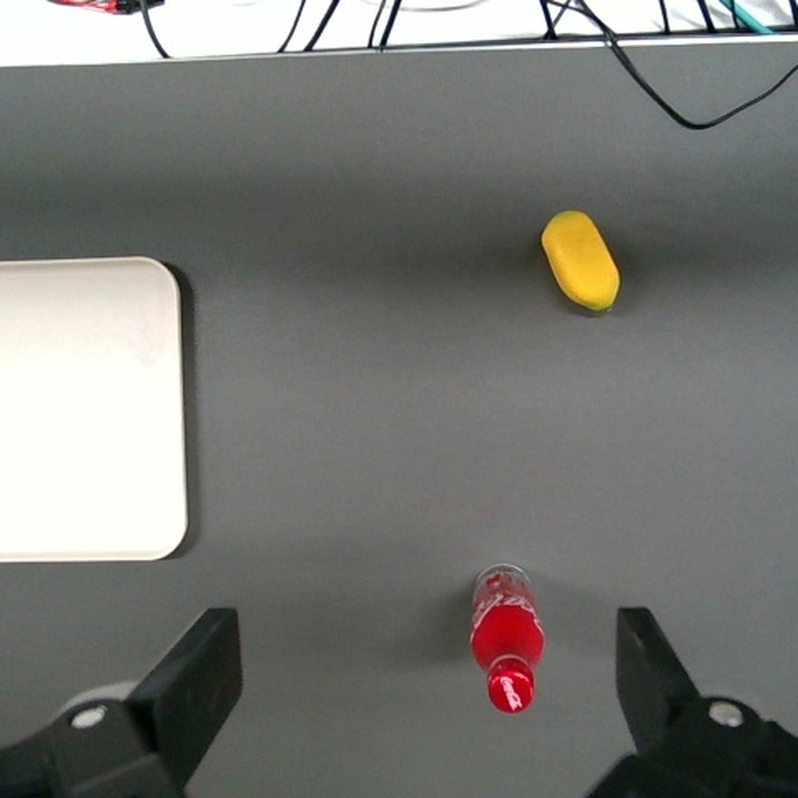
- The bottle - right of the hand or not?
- Yes
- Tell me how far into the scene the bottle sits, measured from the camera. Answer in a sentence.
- It's 41.3 centimeters away.
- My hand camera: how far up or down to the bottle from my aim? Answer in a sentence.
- Moving 13.4 centimeters down aligns it.
